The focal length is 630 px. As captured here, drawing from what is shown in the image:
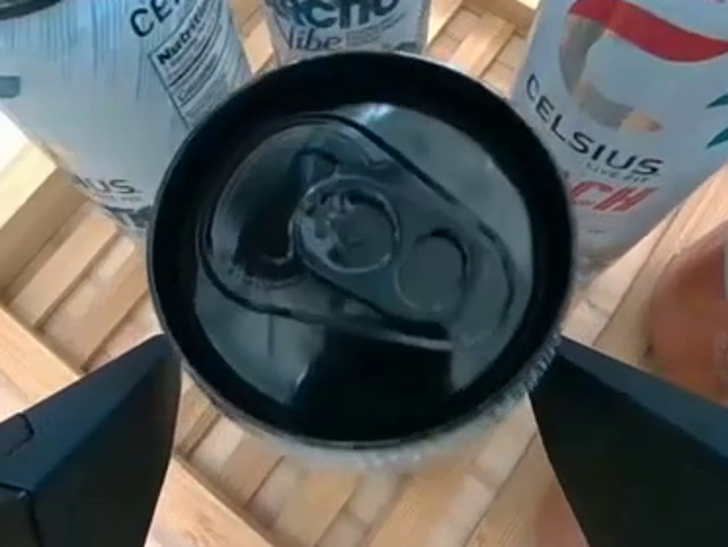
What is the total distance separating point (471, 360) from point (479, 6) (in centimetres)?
23.7

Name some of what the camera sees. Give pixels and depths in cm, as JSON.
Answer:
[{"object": "canned beverage", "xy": [354, 245], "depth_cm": 8.5}]

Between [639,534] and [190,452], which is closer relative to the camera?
[639,534]

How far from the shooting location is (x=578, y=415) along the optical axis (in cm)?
9.4

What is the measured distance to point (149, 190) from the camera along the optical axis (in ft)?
0.49

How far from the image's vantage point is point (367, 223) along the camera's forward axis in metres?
0.09

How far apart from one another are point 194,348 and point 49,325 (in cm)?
18.9

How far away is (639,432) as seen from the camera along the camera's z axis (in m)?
0.08

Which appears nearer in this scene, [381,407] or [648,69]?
[381,407]

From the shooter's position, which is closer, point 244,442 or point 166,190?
point 166,190

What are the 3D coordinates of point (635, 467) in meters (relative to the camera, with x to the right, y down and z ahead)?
(0.033, 0.024, 0.082)

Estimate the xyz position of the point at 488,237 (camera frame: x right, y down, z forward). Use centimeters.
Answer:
(1.6, -0.5, 8.8)

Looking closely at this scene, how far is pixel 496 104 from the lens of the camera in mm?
89

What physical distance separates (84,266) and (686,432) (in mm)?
230

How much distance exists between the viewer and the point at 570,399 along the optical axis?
0.10 meters

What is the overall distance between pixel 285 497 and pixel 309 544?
1.7 centimetres

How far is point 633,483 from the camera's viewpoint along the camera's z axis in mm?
83

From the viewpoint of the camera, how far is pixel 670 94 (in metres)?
0.13
